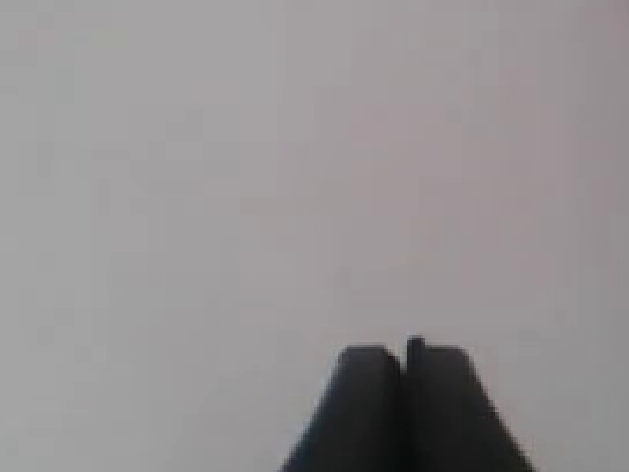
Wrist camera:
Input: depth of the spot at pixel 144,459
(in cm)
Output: 31.0 cm
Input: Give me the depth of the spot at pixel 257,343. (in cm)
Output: 31.3 cm
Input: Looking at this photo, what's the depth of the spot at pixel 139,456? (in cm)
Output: 31.0 cm
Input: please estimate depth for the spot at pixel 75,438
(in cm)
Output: 30.9 cm
